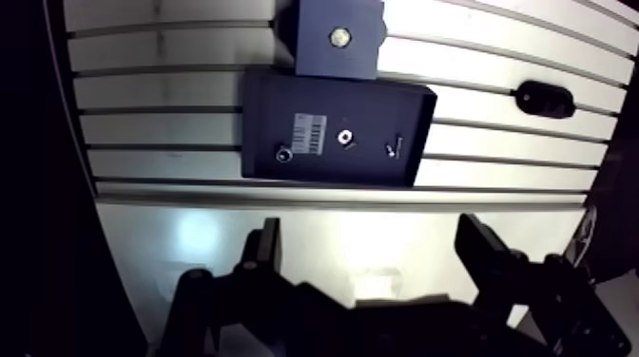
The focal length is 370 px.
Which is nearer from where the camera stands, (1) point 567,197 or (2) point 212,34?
(2) point 212,34

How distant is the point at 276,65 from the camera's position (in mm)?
383

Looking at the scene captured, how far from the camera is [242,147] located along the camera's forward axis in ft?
1.307

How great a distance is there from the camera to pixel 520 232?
0.523m

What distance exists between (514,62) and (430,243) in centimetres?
28.8

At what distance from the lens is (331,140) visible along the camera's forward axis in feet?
1.399

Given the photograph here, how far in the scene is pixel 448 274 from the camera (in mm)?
563

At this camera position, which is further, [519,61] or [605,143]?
[605,143]

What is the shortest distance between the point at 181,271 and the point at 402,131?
0.377 meters

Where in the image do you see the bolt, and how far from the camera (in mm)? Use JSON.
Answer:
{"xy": [344, 138], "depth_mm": 425}

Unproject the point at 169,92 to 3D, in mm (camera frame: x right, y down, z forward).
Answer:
(-156, -103, 390)

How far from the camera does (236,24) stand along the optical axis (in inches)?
14.14

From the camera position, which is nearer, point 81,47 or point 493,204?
point 81,47

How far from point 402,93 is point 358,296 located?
33.9cm

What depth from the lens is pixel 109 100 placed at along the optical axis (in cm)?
38.8

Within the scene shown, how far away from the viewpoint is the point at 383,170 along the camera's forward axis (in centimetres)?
45.0

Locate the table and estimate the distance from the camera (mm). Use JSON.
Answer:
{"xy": [190, 223], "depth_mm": 475}

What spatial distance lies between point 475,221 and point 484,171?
0.364 m

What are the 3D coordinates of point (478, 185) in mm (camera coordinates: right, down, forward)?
(248, 5, 481)

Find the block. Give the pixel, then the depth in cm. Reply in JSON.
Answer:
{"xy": [319, 53], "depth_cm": 30.9}
